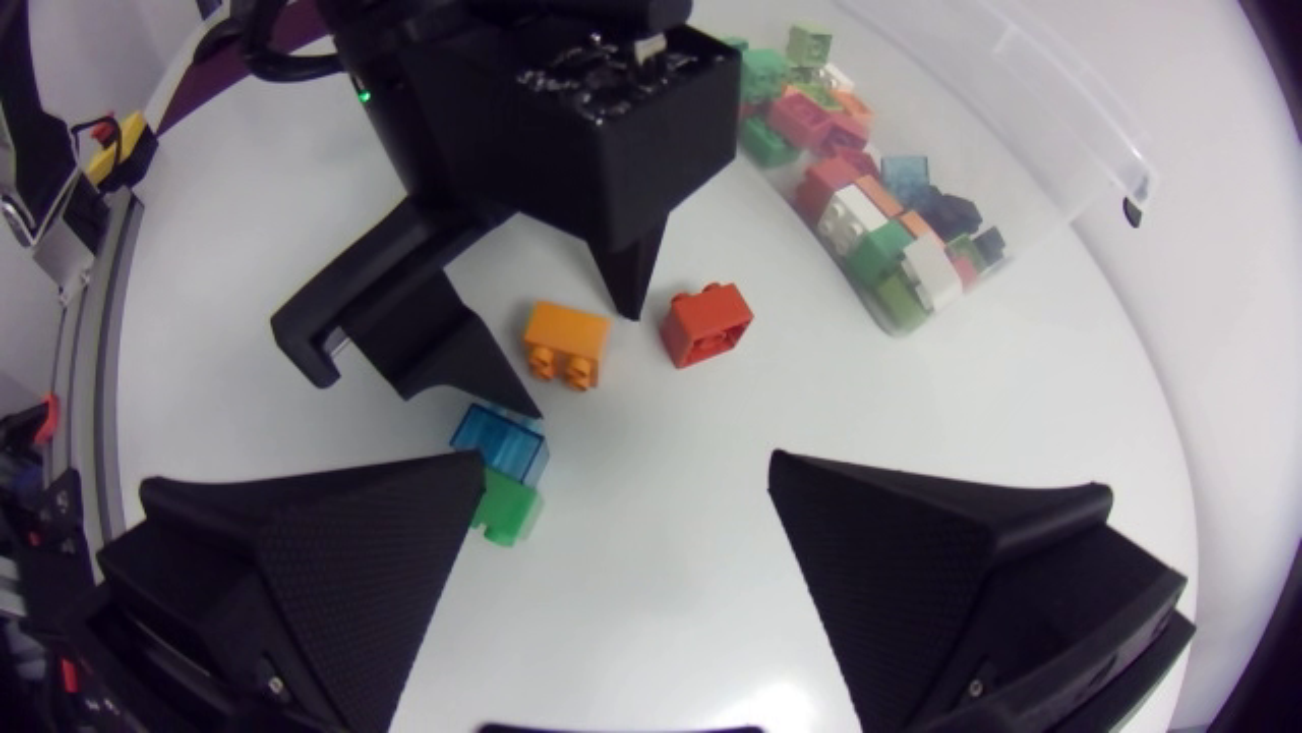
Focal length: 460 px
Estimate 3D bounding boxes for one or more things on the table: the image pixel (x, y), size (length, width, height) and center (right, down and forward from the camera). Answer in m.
1. orange toy brick: [568, 343]; [0.031, 0.025, 0.031]; [-0.036, -0.006, 0.195] m
2. orange toy brick: [711, 322]; [0.034, 0.022, 0.032]; [0.023, -0.016, 0.207] m

